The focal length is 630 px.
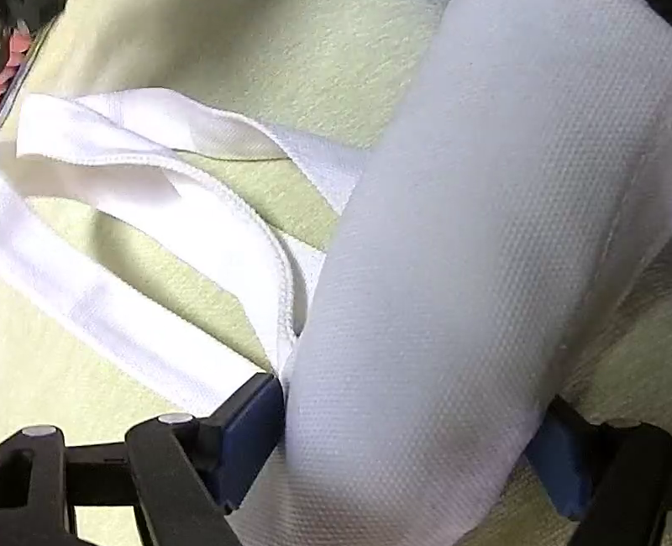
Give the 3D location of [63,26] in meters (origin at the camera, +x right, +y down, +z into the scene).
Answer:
(-0.218, -0.187, 0.429)

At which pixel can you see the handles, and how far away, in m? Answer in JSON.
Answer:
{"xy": [138, 204], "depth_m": 0.226}

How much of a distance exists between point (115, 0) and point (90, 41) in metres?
0.034

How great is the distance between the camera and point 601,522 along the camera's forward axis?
0.069m

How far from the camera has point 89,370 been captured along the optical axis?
274mm

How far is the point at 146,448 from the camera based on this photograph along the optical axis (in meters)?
0.093

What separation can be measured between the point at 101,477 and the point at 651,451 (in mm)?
87

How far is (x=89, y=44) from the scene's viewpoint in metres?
0.385

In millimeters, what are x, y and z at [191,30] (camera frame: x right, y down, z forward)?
(-76, -122, 296)

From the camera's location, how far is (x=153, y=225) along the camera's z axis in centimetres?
22.6

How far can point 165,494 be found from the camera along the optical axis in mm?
80

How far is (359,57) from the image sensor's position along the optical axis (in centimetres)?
22.7

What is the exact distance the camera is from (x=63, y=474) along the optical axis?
3.34 inches
